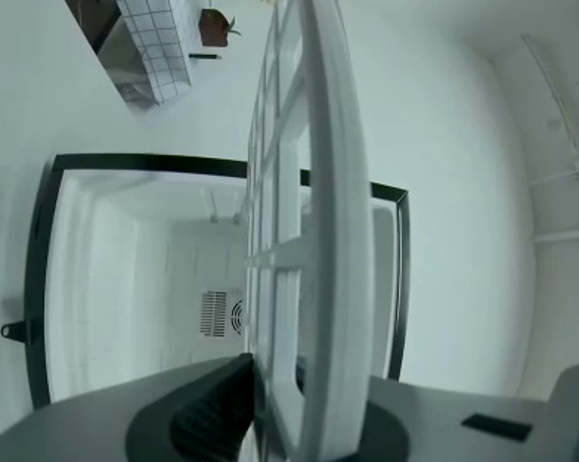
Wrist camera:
(1) Can you tell me whether the surface at 440,239 or the fridge at pixel 123,281 is closer to the camera?
1: the fridge at pixel 123,281
2: the surface at 440,239
Solution: 1: the fridge at pixel 123,281
(2) Tell me the distance from the camera to the surface at 367,90.
1: 89.1 centimetres
2: 42.6 centimetres
Solution: 1: 89.1 centimetres
(3) Is the surface at 138,214 at less than 60 centimetres from the camera?
1: Yes
2: No
Solution: 1: Yes
